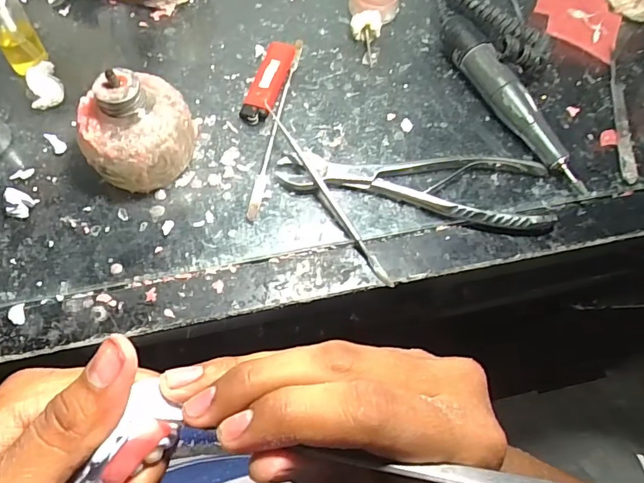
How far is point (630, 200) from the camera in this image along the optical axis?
379 millimetres

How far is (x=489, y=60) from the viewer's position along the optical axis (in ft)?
1.247

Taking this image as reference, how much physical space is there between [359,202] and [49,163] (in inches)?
9.02

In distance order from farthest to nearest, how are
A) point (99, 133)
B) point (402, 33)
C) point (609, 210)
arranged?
1. point (402, 33)
2. point (609, 210)
3. point (99, 133)

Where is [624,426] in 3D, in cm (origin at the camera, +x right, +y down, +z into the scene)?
(67.0, 41.1, 111.7)

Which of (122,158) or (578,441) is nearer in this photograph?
(122,158)

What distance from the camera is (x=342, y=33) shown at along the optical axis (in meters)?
0.415

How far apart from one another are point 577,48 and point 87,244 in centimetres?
43.3

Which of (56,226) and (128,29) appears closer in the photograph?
(56,226)

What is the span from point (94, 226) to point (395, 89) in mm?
258

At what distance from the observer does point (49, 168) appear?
33.5 centimetres

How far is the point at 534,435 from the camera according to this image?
1068 millimetres

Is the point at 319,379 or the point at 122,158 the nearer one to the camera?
the point at 319,379

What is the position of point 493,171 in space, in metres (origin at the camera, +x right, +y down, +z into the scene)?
(0.129, -0.053, 0.370)

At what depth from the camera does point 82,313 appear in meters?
0.298

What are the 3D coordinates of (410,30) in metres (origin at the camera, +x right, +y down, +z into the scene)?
(0.077, -0.186, 0.424)

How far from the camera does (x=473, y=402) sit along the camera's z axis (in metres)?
0.174

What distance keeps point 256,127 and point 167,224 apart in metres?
0.104

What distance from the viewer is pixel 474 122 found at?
1.273 feet

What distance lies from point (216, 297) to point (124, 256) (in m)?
0.070

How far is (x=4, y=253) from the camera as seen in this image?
1.005ft

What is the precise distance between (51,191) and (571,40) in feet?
1.458

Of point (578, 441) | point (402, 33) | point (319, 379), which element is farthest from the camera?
point (578, 441)
